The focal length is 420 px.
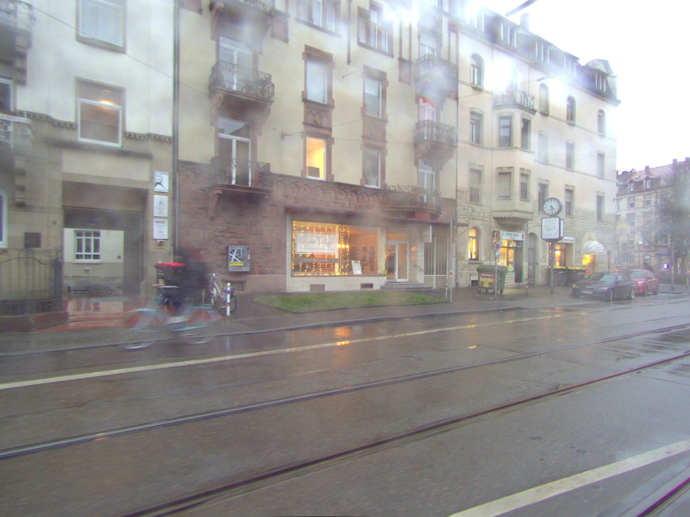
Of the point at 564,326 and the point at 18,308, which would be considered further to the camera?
the point at 564,326

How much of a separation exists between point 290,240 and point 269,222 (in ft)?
4.18

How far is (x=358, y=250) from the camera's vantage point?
2809 cm

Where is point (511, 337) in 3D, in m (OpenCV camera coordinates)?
(3.53, 1.61, 9.22)

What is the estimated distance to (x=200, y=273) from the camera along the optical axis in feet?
26.0

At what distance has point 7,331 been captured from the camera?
813cm

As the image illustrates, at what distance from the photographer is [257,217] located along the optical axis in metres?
18.0

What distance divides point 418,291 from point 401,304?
3467mm

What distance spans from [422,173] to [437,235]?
141 inches

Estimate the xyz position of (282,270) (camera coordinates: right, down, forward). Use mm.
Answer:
(-2808, 506, 18752)

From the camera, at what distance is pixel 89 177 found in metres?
14.1

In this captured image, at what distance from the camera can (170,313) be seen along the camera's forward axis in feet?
25.1

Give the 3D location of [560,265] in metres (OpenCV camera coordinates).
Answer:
(15.48, 0.51, 31.42)

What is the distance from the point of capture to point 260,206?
1774 cm

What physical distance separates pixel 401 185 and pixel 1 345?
19.2m

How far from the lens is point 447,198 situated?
83.4 ft

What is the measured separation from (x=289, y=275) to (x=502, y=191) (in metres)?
16.1

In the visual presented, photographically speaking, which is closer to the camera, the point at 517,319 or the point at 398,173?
the point at 517,319

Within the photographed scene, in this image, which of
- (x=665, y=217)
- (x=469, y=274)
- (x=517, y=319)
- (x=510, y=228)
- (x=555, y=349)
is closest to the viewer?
(x=555, y=349)

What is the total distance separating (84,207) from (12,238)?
2.58 meters

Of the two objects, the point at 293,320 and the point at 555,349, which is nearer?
the point at 555,349

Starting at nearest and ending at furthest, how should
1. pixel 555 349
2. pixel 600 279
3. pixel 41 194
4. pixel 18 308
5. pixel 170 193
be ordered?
pixel 555 349, pixel 18 308, pixel 41 194, pixel 170 193, pixel 600 279

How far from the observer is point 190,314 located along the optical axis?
7.87 meters
